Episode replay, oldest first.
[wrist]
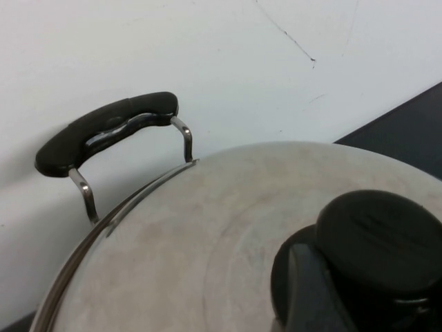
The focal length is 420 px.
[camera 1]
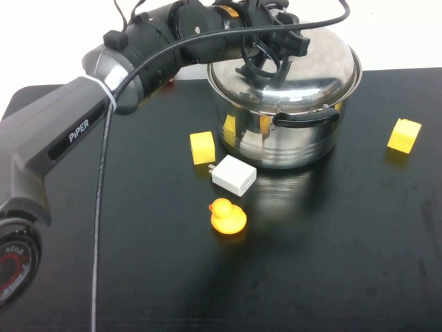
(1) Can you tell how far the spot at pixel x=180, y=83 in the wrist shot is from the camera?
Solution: Relative to the camera, the spot at pixel x=180, y=83 in the wrist shot sits at a depth of 0.259 m.
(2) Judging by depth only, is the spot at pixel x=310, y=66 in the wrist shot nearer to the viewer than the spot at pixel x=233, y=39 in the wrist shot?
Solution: No.
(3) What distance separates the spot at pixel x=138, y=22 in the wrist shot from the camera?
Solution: Relative to the camera, the spot at pixel x=138, y=22 in the wrist shot sits at a depth of 0.227 m.
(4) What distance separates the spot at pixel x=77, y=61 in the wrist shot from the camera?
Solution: The camera depth at the spot at pixel x=77, y=61 in the wrist shot is 0.219 m.
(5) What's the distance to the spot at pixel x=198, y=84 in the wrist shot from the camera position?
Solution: The z-distance from the camera to the spot at pixel x=198, y=84 in the wrist shot is 0.267 m.
